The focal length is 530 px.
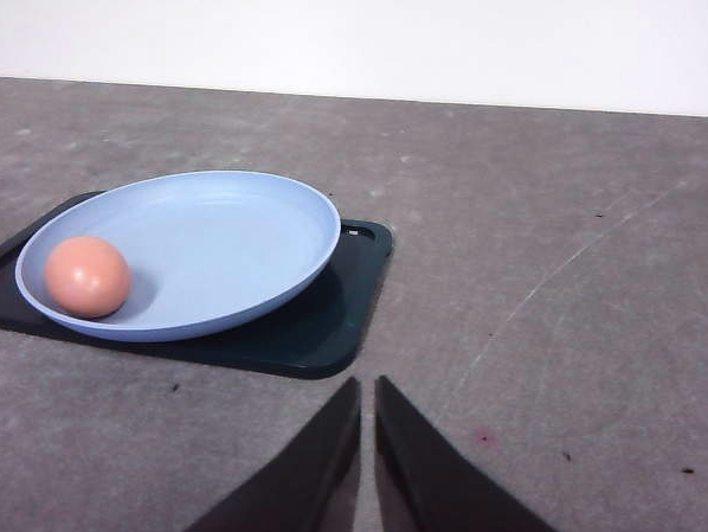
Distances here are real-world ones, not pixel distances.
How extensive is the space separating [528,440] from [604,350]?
87 millimetres

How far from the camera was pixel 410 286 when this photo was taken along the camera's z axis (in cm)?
35.8

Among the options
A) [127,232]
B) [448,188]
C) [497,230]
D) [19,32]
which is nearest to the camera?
[127,232]

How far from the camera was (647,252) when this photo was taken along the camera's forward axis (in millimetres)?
391

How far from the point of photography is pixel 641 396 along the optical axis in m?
0.276

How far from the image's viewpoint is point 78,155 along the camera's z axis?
545mm

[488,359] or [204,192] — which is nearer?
[488,359]

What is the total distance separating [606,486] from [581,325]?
112mm

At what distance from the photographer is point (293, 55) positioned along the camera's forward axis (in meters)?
0.706

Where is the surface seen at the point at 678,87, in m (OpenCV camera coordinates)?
(0.391, -0.215, 0.638)

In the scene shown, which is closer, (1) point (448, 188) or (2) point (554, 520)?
(2) point (554, 520)

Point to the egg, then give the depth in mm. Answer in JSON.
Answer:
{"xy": [88, 277], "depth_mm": 298}

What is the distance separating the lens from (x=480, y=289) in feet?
1.163

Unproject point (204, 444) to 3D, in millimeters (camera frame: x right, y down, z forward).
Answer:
(-70, 83, 253)

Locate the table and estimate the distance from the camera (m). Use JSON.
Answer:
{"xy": [545, 277], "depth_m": 0.366}

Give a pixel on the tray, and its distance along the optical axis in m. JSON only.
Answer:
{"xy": [321, 324], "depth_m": 0.318}

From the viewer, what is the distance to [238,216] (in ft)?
1.354

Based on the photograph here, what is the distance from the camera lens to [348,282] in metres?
0.354

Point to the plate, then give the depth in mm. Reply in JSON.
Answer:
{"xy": [259, 236], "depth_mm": 390}

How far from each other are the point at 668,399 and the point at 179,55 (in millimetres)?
704

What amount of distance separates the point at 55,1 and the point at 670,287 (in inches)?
31.75
